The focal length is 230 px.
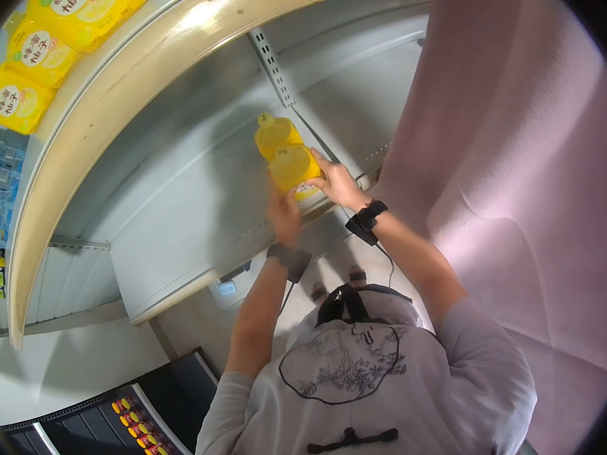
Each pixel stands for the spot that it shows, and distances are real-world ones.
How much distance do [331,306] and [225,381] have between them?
259mm

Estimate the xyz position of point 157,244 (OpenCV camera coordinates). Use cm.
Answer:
(-48.2, 5.5, 66.3)

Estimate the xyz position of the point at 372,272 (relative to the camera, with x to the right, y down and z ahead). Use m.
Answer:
(0.394, 0.251, 1.267)

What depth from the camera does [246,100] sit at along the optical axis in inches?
22.09

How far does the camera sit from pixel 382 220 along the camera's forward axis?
14.87 inches

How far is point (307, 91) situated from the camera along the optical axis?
0.632m

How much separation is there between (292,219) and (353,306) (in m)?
0.210

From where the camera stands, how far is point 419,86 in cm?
21.5

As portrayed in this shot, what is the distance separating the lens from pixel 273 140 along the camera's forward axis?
457mm

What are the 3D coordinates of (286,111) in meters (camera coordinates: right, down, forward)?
(-0.048, -0.350, 0.645)

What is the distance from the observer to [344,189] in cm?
41.2

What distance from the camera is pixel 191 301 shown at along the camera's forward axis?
1.503m

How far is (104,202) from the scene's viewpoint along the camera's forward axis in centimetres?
53.0

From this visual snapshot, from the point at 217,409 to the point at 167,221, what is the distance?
60.7 cm

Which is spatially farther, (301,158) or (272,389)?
(301,158)

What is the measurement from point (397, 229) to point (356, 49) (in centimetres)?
57.7

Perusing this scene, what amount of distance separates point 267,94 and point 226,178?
269 mm

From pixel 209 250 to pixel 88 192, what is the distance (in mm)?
423

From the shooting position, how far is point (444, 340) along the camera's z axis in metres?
0.220
